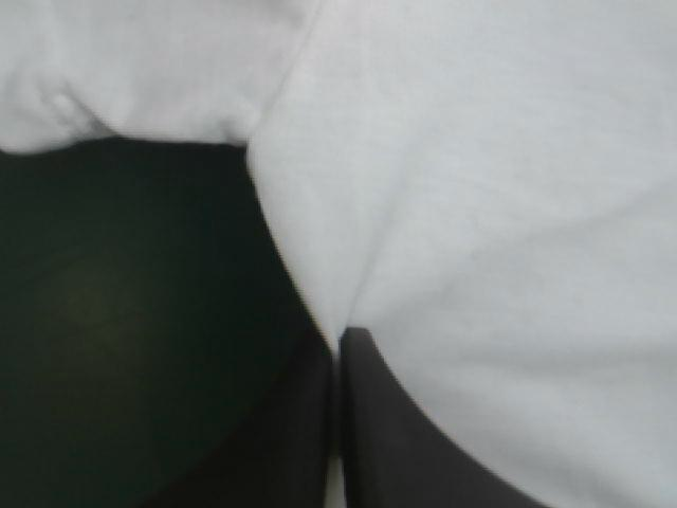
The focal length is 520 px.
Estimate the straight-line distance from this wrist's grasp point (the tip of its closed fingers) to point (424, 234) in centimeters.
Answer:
4.5

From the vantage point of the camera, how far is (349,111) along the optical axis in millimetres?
140

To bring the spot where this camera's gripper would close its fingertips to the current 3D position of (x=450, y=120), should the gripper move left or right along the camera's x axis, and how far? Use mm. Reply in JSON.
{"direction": "right", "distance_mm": 31}

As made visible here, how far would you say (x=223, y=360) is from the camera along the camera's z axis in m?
0.156

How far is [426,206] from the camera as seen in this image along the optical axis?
0.477ft

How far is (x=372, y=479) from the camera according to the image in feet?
0.209

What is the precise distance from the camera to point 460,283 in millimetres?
147

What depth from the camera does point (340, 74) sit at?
139mm

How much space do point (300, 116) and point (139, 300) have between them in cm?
7.0

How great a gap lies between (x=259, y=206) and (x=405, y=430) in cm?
8.5

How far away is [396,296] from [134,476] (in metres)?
0.098

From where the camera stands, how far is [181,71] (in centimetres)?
13.4

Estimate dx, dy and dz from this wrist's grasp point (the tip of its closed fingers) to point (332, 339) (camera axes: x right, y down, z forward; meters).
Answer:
(-0.002, -0.008, -0.012)

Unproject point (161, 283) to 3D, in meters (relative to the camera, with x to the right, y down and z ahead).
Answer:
(-0.049, 0.016, 0.150)

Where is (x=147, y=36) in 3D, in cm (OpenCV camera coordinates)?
(-4.7, -4.8, 13.3)

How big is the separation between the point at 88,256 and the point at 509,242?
118 mm

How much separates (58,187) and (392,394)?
109 millimetres

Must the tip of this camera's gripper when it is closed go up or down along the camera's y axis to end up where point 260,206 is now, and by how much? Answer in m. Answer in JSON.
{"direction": "up", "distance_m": 0.037}

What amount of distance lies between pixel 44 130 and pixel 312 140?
6.9cm

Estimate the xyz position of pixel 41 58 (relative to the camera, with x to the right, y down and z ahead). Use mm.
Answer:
(-72, -42, 130)

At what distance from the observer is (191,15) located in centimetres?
13.2

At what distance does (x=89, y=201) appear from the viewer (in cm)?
14.5
